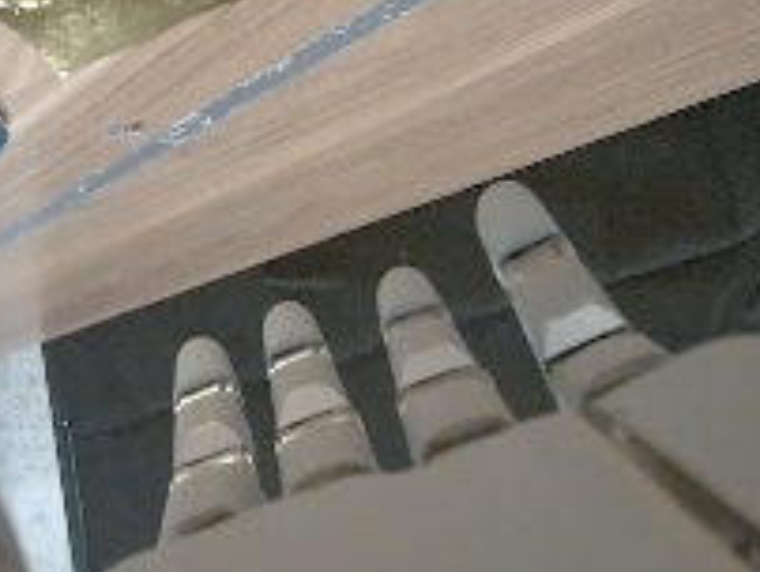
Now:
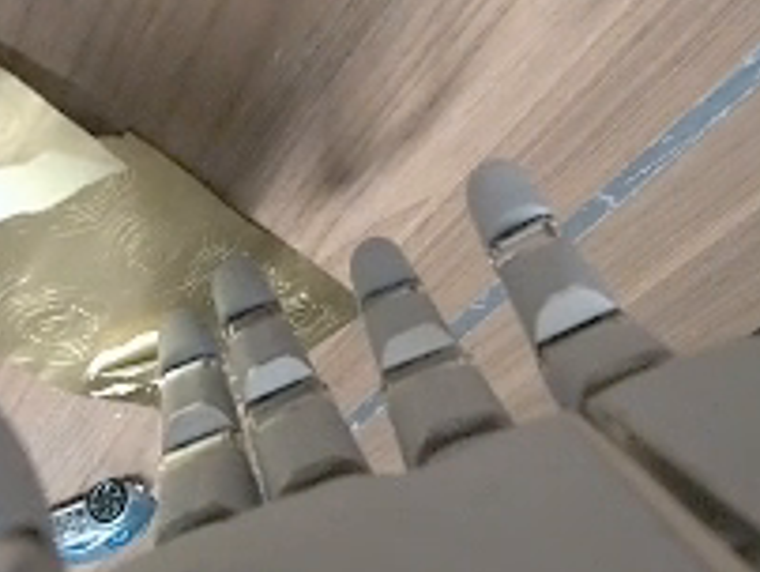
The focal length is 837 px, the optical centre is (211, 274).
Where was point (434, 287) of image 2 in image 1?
[298, 0]
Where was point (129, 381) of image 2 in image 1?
out of view
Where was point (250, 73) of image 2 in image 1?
out of view
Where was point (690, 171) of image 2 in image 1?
out of view
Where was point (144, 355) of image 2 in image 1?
out of view
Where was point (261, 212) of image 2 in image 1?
out of view
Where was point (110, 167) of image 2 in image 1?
out of view
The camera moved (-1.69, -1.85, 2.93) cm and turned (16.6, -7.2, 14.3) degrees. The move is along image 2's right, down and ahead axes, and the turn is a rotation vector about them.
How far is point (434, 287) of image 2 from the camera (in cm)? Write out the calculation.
Match in image 1: (298, 0)
Lens distortion: small, but non-square pixels can throw off triangulation
Estimated depth ≈ 29.9 cm
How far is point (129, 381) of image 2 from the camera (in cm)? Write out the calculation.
Match in image 1: out of view, so can't triangulate
Estimated depth ≈ 27.1 cm
